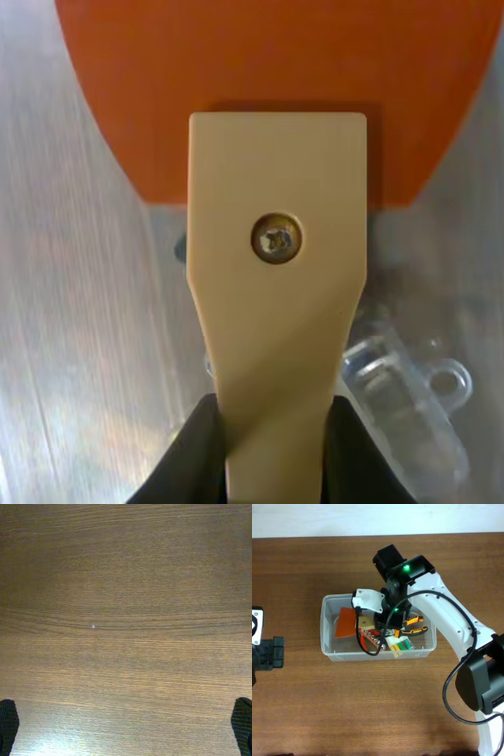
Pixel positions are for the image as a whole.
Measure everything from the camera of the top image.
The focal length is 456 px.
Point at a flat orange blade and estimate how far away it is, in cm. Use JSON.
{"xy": [275, 84], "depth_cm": 7.7}
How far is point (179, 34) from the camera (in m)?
0.075
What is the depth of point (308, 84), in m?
0.077
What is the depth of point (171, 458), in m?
0.066
